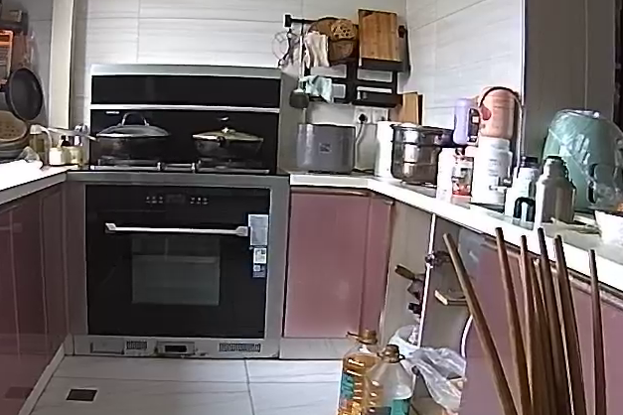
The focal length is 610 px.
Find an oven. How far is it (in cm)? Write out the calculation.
Position in the image: (185, 268)
Edges: (83, 262), (284, 266)
Apparent span = √((284 − 83)² + (266 − 262)²) = 201 px
True span ≈ 83.5 cm
Distance from the camera = focal length × true span / apparent span = 610 × 83.5 / 201 = 253.4 cm
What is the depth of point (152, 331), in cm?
257.5
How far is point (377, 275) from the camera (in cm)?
249.9
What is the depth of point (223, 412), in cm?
215.0
